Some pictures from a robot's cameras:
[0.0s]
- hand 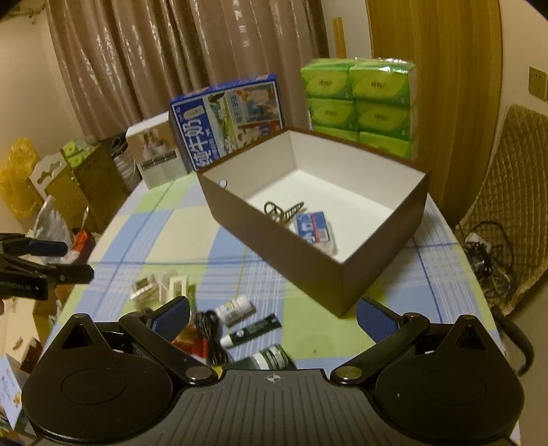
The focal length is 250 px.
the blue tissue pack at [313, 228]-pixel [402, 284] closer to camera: pixel [402, 284]
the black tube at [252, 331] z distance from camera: 32.8 centimetres
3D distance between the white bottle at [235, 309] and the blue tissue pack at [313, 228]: 18.1 centimetres
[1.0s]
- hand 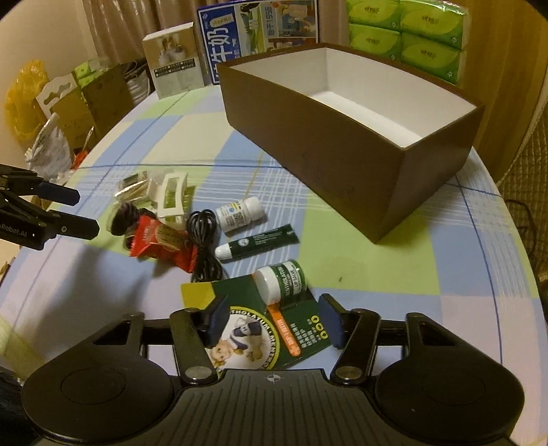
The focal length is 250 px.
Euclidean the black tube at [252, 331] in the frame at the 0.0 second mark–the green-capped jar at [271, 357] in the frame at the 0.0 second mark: 6.2 centimetres
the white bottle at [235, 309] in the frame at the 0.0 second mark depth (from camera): 34.3 centimetres
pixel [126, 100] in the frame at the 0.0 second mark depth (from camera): 132.0 centimetres
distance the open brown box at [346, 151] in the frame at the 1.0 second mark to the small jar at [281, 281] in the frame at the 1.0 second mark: 12.8 centimetres
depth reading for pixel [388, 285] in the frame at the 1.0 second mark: 22.4 centimetres
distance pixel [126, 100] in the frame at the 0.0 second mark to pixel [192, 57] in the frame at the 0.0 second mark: 53.7 centimetres
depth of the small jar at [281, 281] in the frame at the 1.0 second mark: 20.1 centimetres
